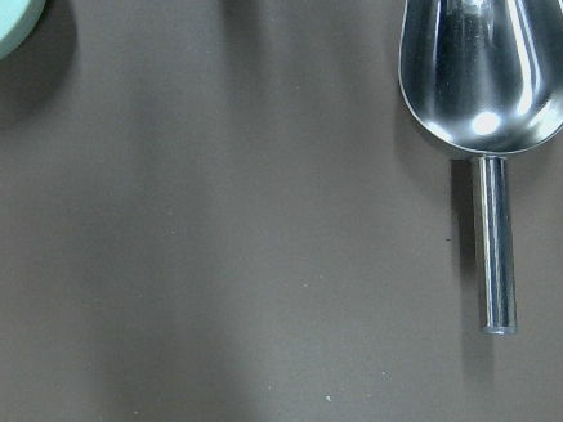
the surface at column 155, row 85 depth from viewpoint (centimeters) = 36.9
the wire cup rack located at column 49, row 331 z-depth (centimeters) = Wire cup rack not found.
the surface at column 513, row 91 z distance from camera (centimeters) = 33.5
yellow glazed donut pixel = Not in view.
